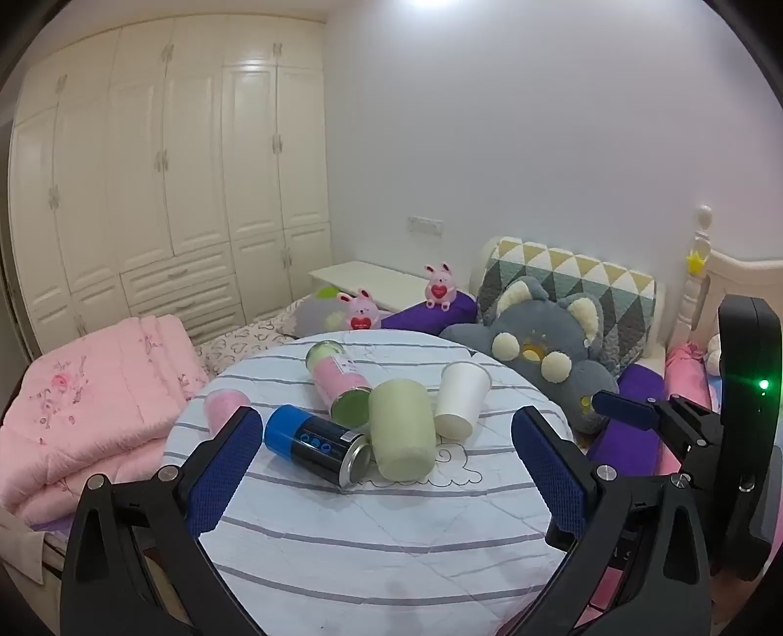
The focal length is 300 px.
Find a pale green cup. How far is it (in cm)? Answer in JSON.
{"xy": [401, 409], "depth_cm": 32.2}
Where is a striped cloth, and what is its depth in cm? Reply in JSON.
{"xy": [447, 555], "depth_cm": 21.4}
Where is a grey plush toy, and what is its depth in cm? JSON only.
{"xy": [542, 338], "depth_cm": 82.2}
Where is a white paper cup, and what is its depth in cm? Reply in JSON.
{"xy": [466, 383], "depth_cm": 36.8}
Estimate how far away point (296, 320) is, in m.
1.467
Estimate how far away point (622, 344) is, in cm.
73.2
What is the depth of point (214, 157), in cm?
148.4
